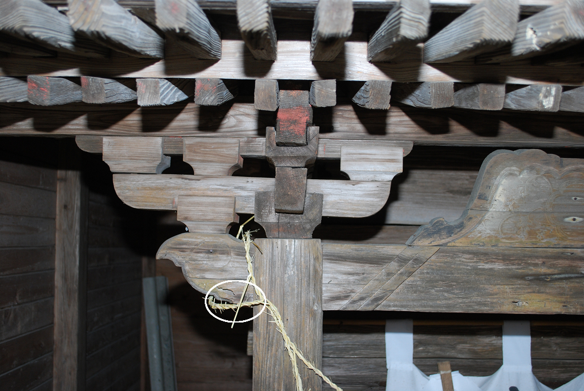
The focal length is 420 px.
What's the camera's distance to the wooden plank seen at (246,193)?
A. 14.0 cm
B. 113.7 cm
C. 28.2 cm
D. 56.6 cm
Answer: B. 113.7 cm
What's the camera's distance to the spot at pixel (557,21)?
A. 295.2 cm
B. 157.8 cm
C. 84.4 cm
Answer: C. 84.4 cm
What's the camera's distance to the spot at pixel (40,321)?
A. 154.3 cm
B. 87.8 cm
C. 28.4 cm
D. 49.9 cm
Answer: A. 154.3 cm
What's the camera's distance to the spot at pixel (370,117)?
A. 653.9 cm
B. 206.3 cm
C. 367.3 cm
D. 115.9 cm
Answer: D. 115.9 cm
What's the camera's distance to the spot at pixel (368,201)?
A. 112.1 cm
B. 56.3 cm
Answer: A. 112.1 cm
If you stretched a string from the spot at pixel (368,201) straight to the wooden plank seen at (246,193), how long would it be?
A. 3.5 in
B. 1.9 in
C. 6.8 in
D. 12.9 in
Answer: D. 12.9 in
